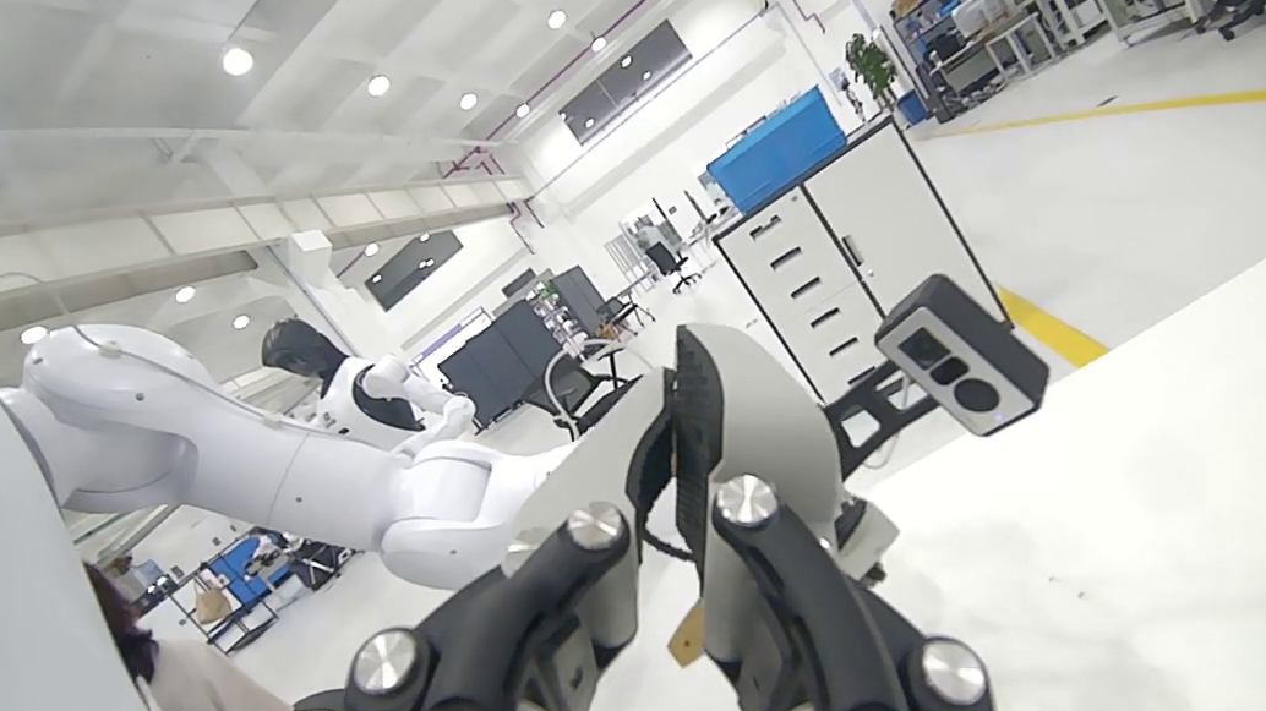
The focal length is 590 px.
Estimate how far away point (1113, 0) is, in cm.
490.5
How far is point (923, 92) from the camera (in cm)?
622.4
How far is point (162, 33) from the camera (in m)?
3.365
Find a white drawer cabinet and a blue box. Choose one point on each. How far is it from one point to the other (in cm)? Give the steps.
White drawer cabinet: pixel (820, 273), depth ≈ 212.7 cm
Blue box: pixel (775, 156), depth ≈ 185.8 cm
Offset across the image ≈ 39.8 cm
Depth offset = 212.7 − 185.8 = 26.9 cm
Total distance = √(offset across the image² + depth offset²) = √(39.8² + 26.9²) = 48.0 cm
